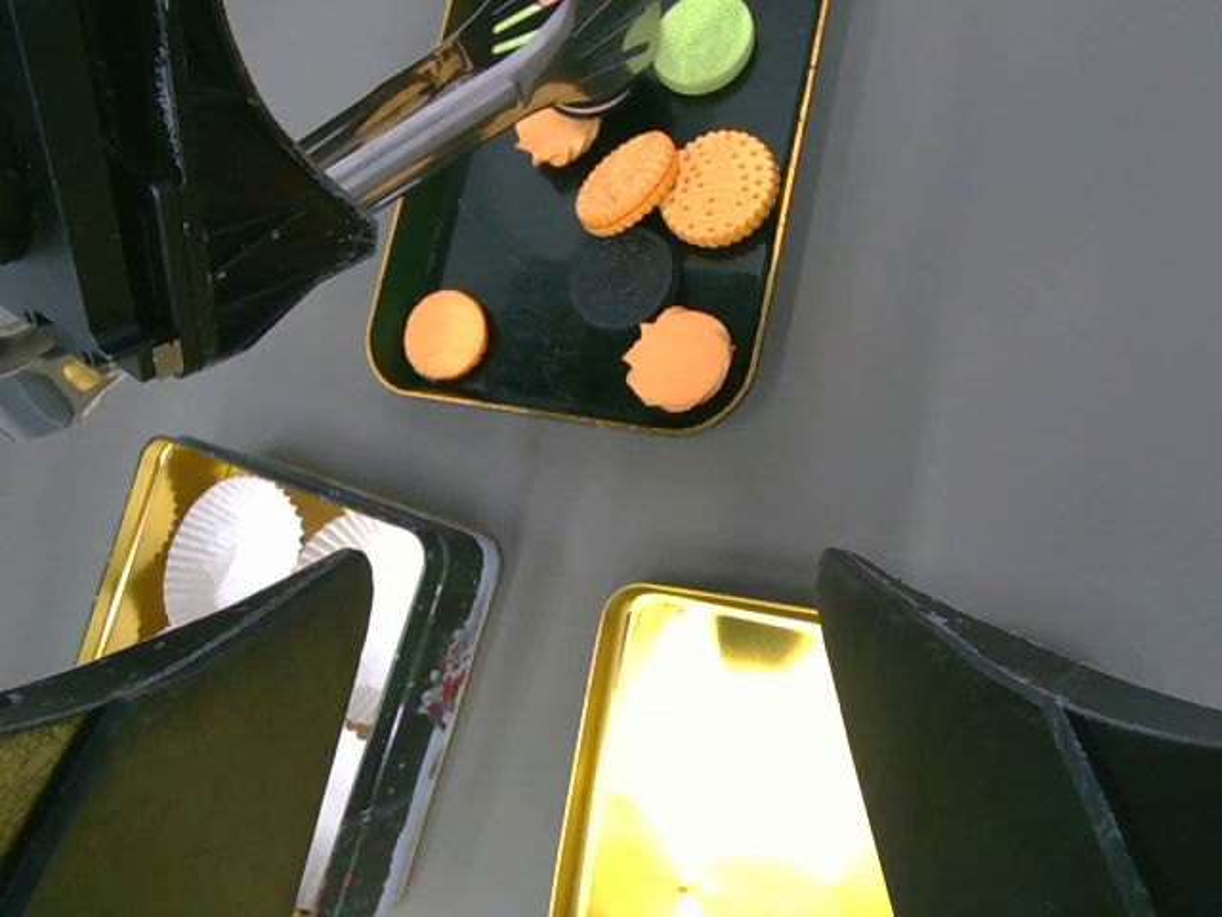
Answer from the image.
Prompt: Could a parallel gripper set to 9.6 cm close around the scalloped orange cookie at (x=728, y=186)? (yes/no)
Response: Yes

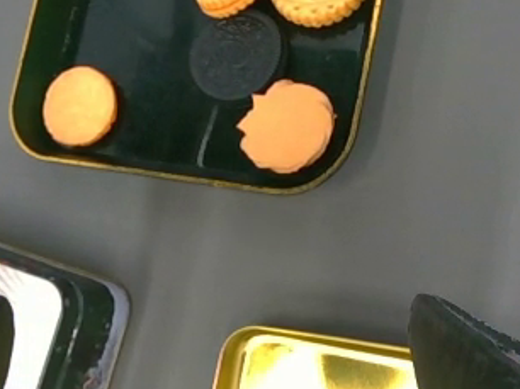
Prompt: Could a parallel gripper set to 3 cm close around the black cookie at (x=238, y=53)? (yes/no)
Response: No

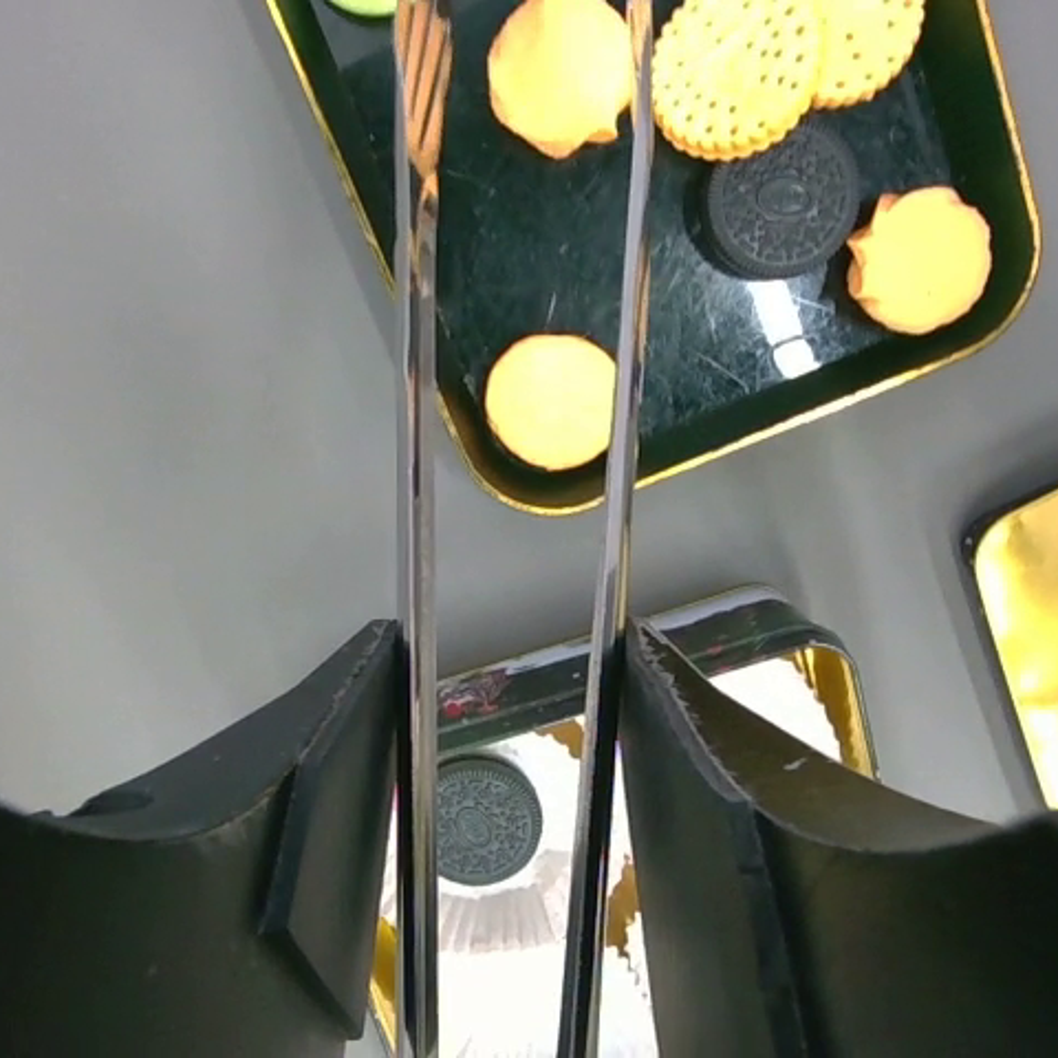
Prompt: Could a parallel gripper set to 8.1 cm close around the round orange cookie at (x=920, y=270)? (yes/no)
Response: Yes

